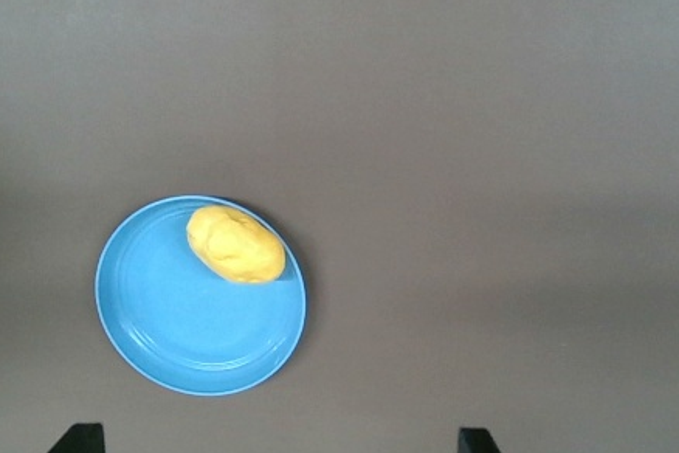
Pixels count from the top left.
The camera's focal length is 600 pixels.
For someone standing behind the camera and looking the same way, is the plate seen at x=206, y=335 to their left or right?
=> left
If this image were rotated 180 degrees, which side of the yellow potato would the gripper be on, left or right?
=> left
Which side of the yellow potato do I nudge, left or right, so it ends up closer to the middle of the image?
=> left
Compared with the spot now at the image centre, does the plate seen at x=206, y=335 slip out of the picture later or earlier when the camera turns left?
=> later
